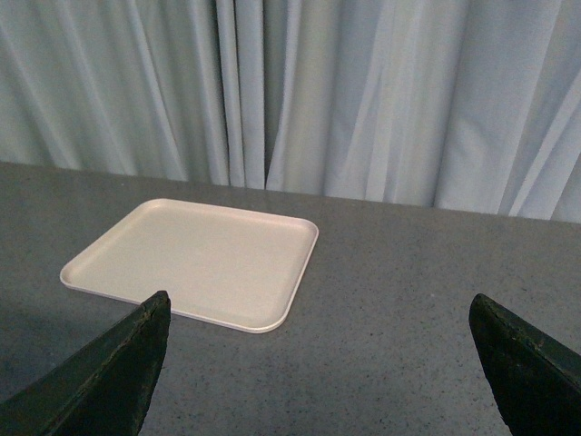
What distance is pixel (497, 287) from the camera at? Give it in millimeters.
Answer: 451
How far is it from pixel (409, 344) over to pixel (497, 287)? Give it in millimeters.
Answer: 161
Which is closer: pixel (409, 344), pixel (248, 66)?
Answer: pixel (409, 344)
